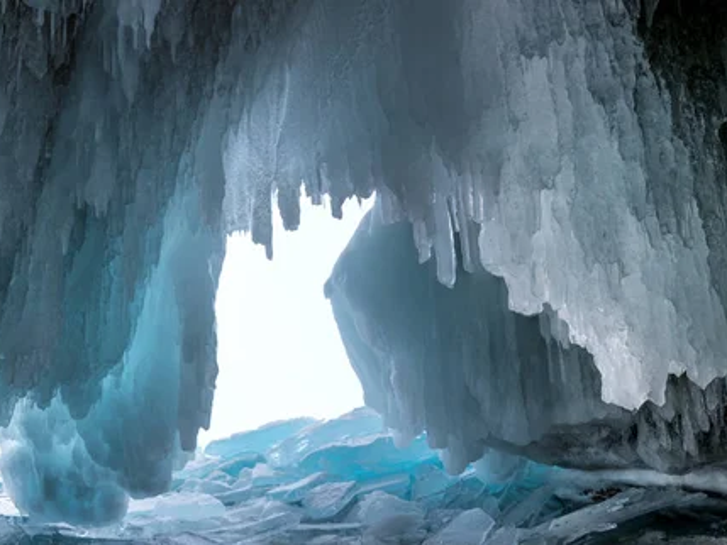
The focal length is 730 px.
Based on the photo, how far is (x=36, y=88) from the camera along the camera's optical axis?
432 centimetres

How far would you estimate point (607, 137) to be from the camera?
406 centimetres

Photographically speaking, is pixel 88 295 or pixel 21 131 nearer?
pixel 21 131

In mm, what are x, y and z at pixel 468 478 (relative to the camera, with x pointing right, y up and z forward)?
(1572, -3077, 10930)

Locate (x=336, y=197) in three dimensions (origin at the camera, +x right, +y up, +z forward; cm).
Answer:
(-17, 48, 469)

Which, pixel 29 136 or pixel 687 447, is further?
pixel 687 447

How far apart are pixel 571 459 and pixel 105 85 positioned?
6.12 metres

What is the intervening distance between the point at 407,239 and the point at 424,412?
1842 millimetres

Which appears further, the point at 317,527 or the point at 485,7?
the point at 317,527

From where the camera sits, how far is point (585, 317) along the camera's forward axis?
15.3ft

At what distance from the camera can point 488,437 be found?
8167 millimetres

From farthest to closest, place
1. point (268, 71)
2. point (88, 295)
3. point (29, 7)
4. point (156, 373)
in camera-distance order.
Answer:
point (156, 373) > point (88, 295) > point (268, 71) > point (29, 7)

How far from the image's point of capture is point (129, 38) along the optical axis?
4232mm

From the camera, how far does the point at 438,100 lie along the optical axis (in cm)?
414

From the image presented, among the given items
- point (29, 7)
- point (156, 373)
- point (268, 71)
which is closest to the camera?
point (29, 7)

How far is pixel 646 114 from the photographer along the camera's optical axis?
161 inches

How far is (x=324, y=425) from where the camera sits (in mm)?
14161

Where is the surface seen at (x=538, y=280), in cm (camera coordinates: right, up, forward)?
(109, -5, 457)

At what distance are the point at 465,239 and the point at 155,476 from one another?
13.6 ft

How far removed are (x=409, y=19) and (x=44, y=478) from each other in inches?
257

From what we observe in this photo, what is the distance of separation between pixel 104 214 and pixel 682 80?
373 cm

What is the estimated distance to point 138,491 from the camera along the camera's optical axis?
7383 millimetres

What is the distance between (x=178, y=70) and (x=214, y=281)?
183 cm
